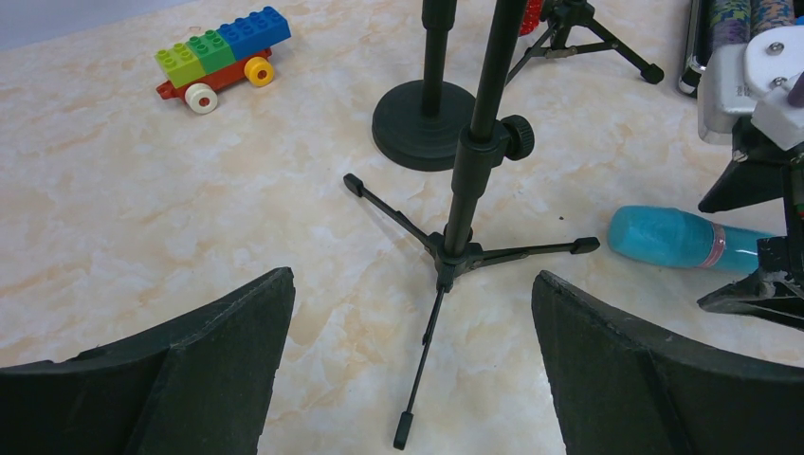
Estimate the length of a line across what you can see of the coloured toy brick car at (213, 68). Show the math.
Physical size: about 14.2 cm
Endpoints: (157, 92), (289, 37)
Apparent size = sqrt((289 - 157)^2 + (92 - 37)^2) = 143 px
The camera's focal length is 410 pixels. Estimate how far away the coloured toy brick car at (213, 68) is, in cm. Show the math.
Distance = focal length * physical size / apparent size = 410 * 14.2 / 143 = 40.7 cm
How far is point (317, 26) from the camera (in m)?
0.488
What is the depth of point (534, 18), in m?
0.375
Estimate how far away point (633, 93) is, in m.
0.431
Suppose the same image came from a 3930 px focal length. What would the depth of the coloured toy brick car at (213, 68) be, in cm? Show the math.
Distance = focal length * physical size / apparent size = 3930 * 14.2 / 143 = 390.3 cm
